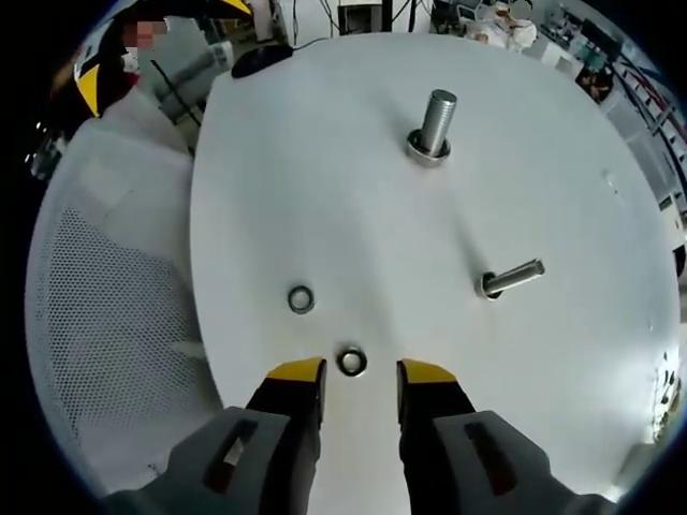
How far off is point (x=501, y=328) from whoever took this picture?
It's 132 mm away.
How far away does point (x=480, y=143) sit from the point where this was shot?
Its depth is about 178 mm.
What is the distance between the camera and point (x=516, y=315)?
133 mm or so.
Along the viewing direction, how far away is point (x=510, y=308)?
Roughly 135 mm from the viewpoint.
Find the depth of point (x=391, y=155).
Looks like 175 mm.
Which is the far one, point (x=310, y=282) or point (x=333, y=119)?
The more distant is point (x=333, y=119).
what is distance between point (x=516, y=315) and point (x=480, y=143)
Somewhere around 165 mm.
